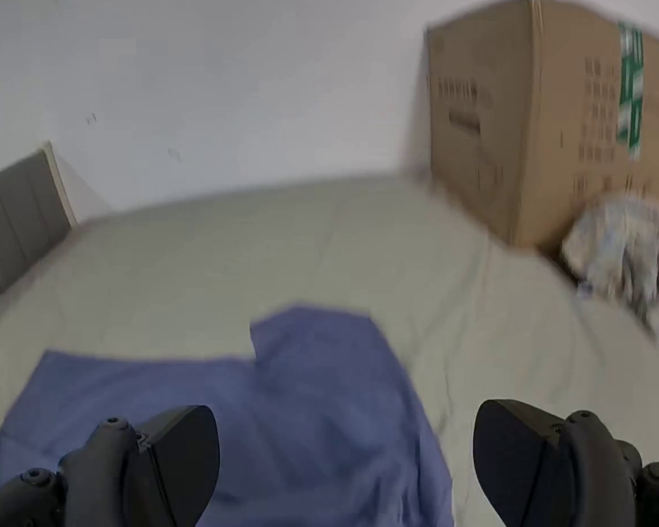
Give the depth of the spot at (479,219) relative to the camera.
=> I'd estimate 28.5 in.
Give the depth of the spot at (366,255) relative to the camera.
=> I'd estimate 24.9 in.
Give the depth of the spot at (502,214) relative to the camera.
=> I'd estimate 24.7 in.
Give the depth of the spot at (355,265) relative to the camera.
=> I'd estimate 23.9 in.
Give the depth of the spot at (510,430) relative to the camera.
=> I'd estimate 3.1 in.
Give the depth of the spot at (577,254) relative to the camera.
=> I'd estimate 18.9 in.
